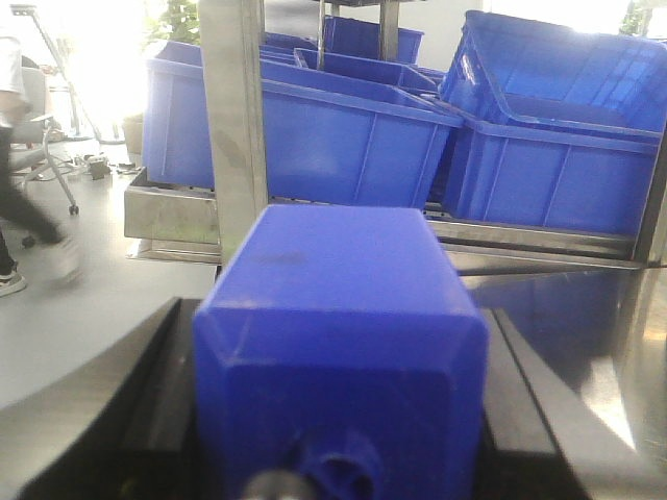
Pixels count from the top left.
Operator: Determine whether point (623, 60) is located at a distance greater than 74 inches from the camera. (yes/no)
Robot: no
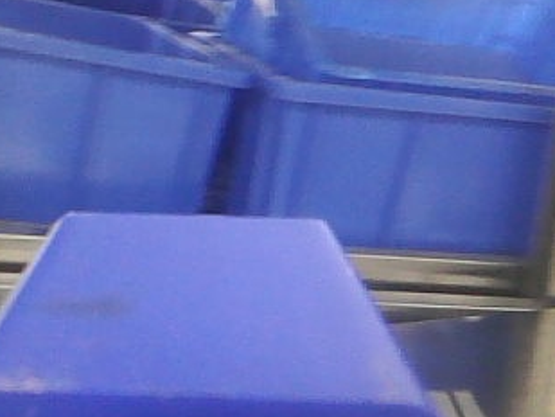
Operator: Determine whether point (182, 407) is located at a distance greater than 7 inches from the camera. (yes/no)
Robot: no
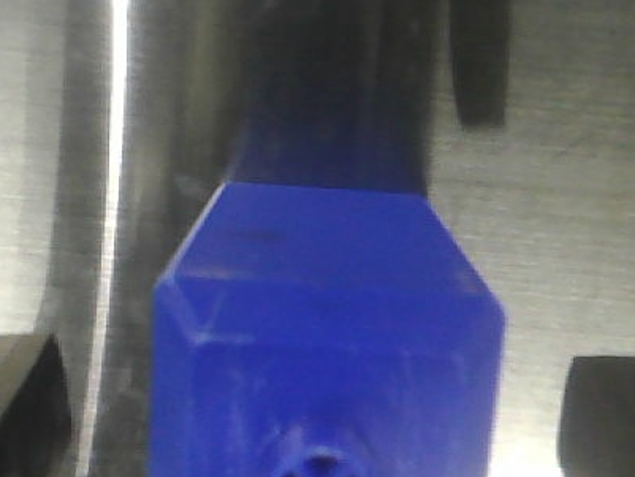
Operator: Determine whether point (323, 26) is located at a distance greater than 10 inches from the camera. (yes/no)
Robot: no
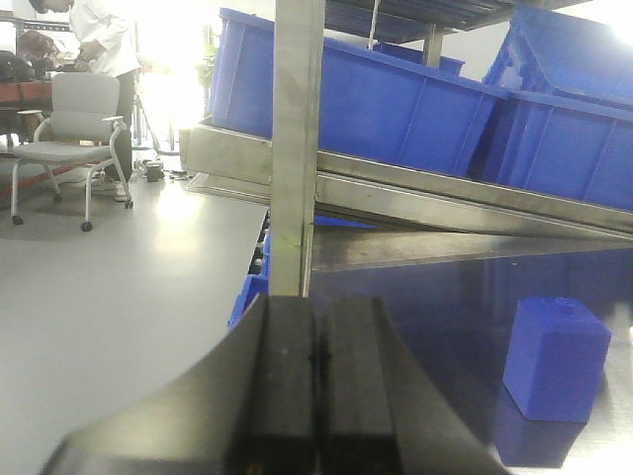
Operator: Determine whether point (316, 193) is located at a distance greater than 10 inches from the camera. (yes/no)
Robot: yes
